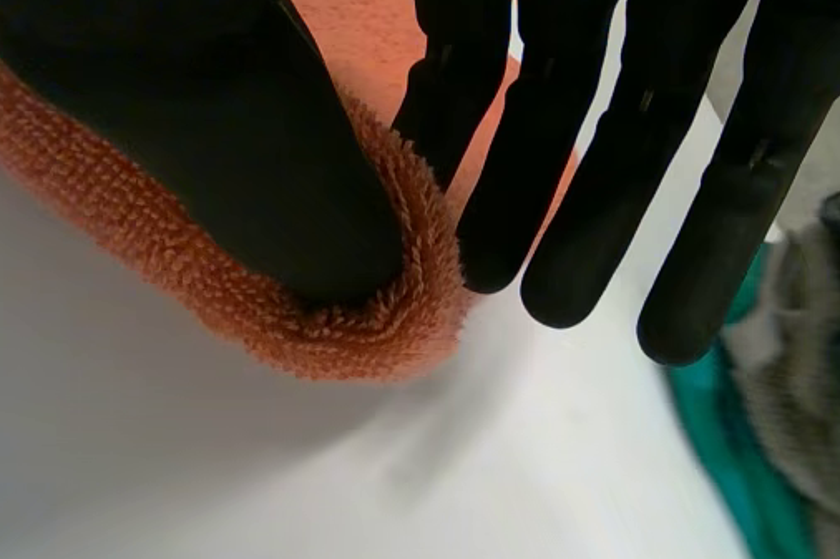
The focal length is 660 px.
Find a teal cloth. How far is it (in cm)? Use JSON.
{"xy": [771, 516], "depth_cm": 30.8}
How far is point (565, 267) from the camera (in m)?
0.13
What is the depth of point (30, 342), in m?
0.13
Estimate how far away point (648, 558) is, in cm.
25.7
